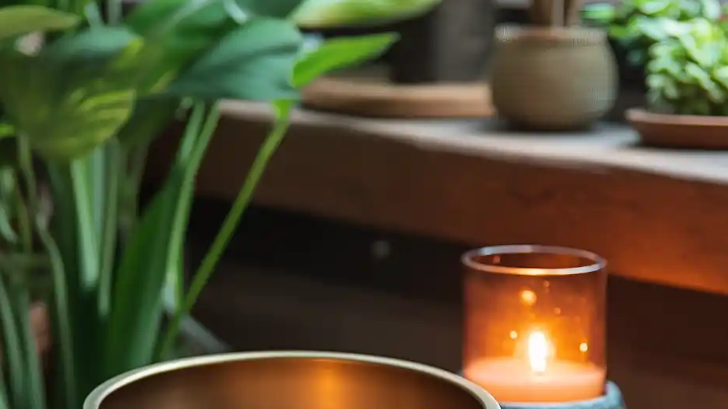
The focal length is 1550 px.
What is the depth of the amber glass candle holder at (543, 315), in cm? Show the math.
Edges: (532, 245), (532, 403)
Actual span ≈ 11.0 cm
Span in pixels = 403 - 245 = 158 px
Distance from the camera = focal length · actual span / span in pixels = 1550 · 11.0 / 158 = 107.9 cm
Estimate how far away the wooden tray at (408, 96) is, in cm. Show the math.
Edges: (302, 95), (492, 103)
Actual span ≈ 18.0 cm
Span in pixels = √((492 - 302)² + (103 - 95)²) = 190 px
Distance from the camera = focal length · actual span / span in pixels = 1550 · 18.0 / 190 = 146.8 cm
